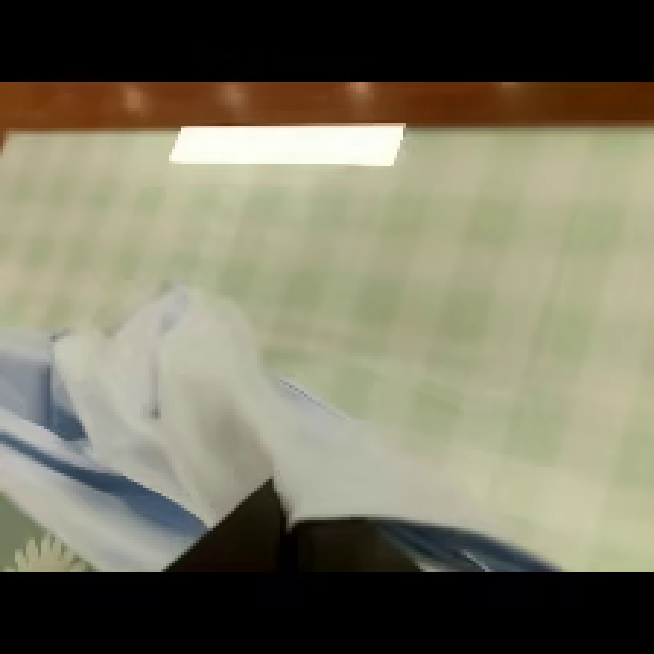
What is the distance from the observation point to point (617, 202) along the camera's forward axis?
18.67 inches

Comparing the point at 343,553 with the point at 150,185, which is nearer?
the point at 343,553

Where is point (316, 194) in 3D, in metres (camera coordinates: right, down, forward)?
(0.030, -0.154, 0.610)

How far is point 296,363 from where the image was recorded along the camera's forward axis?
1.904 feet

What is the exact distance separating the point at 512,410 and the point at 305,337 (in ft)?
0.607

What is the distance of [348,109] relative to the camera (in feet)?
2.036

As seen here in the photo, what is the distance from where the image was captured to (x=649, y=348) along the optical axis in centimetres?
44.9

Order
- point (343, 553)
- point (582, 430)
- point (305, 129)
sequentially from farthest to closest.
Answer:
point (305, 129) → point (582, 430) → point (343, 553)

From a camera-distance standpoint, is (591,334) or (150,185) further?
(150,185)

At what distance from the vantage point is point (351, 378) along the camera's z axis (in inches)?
21.72

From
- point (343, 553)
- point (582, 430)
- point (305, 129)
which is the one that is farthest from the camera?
point (305, 129)

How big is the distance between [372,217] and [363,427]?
7.15 inches

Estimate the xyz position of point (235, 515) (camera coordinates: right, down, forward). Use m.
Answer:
(-0.012, 0.036, 0.160)

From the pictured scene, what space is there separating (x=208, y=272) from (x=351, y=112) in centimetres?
20.1

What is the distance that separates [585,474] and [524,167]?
9.25 inches

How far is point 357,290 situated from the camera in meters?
0.566

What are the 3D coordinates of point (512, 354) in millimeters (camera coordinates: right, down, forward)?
(168, -6, 493)

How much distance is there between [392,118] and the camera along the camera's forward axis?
59.6cm

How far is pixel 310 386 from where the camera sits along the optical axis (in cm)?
56.7

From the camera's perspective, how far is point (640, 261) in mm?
460

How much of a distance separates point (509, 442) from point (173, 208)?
41.6cm

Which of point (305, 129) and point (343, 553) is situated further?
point (305, 129)

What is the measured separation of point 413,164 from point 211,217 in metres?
0.211
